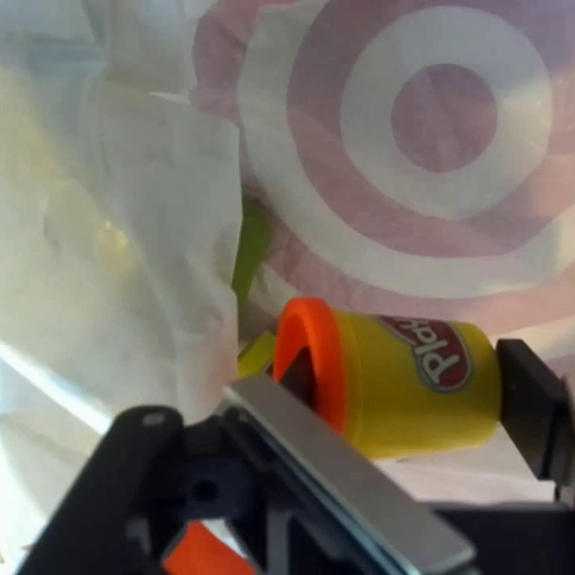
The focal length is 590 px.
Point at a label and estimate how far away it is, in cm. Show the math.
Position in the image: (435, 342)
Endpoints: (413, 318), (462, 387)
Span in the image = √((462 - 413)² + (387 - 318)²) = 85 px
Actual span ≈ 2.4 cm
Depth = focal length · actual span / span in the image = 590 · 2.4 / 85 = 16.7 cm
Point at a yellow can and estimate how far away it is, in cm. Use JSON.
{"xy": [406, 376], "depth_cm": 15.0}
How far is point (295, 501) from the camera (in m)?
0.10
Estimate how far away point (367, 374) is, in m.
0.15
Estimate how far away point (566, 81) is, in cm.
22.9
